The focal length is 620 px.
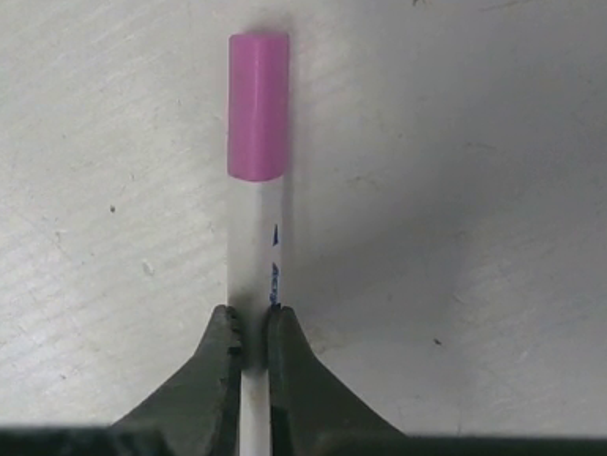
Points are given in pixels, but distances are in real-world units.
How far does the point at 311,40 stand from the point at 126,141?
0.050 m

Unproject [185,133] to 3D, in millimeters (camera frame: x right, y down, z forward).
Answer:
(-28, -22, 144)

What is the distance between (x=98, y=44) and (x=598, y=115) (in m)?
0.110

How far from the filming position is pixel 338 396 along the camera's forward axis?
3.55 inches

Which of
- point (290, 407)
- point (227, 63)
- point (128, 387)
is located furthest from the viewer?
point (128, 387)

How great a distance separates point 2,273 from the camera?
0.163 meters

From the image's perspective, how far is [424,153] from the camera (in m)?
0.137

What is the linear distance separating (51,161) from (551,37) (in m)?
0.118

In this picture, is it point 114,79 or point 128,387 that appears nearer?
point 114,79

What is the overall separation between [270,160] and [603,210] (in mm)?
72

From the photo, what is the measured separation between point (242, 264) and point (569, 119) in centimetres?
7.7

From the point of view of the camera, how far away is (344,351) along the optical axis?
15.3 cm

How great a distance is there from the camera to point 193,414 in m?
0.081

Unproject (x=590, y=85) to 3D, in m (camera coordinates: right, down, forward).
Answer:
(0.058, -0.029, 0.128)

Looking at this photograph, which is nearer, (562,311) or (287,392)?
(287,392)

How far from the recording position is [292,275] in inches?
5.89

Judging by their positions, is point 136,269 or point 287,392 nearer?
point 287,392

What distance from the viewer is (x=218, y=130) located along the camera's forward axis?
5.61 inches

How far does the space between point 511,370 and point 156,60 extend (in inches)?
4.34

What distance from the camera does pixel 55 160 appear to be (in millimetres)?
151

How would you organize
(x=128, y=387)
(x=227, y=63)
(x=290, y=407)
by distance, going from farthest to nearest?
(x=128, y=387) > (x=227, y=63) > (x=290, y=407)

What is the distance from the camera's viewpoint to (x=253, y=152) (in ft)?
0.436

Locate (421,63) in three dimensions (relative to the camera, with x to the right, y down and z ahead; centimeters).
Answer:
(2.5, -3.4, 13.2)
